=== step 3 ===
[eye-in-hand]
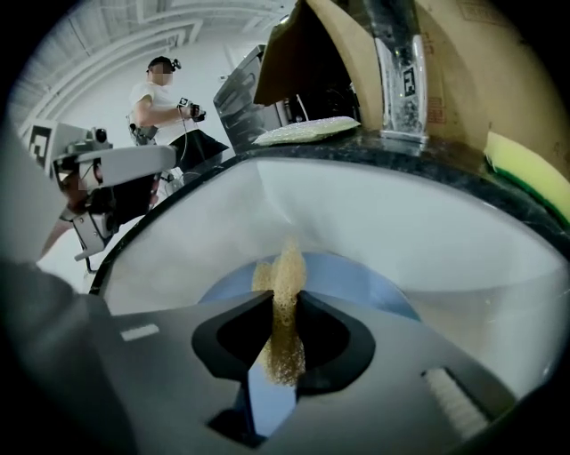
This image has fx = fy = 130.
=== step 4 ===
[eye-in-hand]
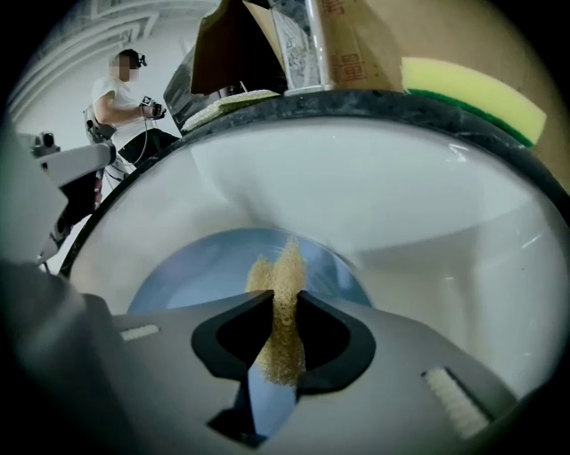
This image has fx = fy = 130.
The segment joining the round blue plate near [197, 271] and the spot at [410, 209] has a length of 230 millimeters.
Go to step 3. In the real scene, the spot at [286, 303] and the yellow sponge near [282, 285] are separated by 14 millimeters, point to point.
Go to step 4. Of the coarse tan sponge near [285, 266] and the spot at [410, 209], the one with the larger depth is the coarse tan sponge near [285, 266].
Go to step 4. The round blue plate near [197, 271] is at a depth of 155 millimeters.
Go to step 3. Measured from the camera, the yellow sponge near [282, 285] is 99 millimeters away.
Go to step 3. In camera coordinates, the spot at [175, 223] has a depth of 173 millimeters.
